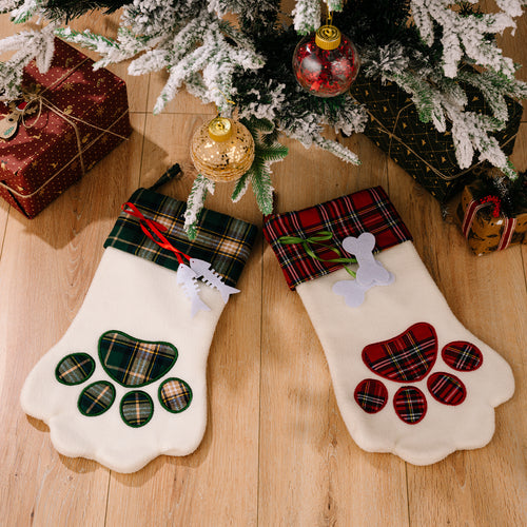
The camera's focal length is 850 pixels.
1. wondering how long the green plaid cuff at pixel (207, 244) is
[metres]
0.208 m.
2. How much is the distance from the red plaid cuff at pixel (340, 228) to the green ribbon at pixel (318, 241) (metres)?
0.041 m.
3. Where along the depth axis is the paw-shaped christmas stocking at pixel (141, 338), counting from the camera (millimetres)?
1252 mm.
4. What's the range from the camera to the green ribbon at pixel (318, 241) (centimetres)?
130.3 cm.
